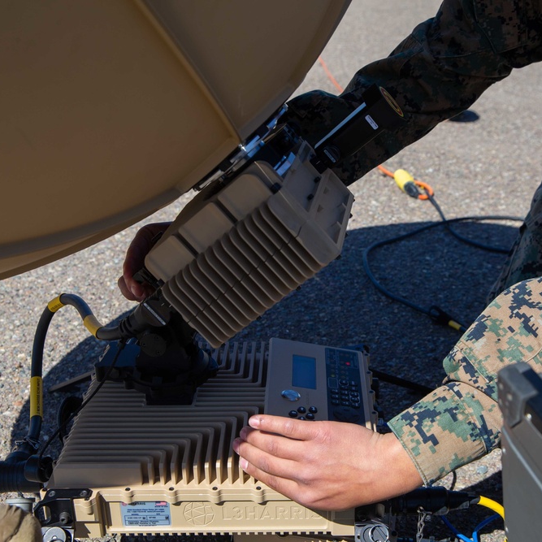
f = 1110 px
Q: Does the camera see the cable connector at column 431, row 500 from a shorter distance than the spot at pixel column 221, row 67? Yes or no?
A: no
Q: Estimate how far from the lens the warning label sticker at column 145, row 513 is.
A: 105.1 cm
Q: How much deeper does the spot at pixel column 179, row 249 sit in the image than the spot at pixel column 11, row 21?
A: 19.8 cm
